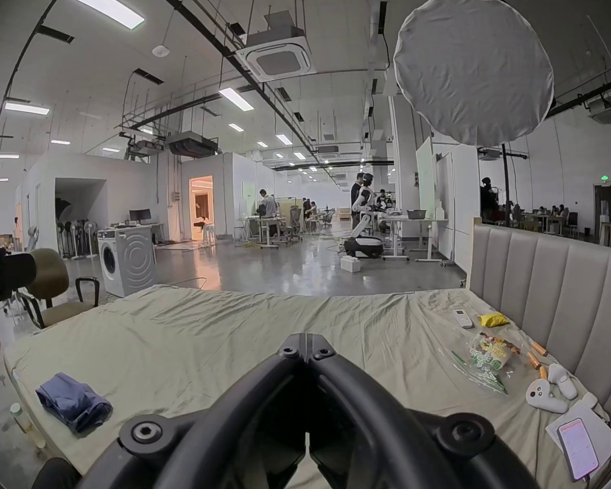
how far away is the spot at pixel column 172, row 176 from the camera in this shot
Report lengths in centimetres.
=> 694.7 cm
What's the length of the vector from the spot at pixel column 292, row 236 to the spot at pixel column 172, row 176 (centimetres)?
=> 473.4 cm
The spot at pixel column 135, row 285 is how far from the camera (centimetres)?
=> 233.5 cm
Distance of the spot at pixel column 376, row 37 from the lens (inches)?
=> 123.1 in
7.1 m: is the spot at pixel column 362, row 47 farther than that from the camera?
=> no
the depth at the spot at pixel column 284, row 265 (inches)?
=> 159.7 in
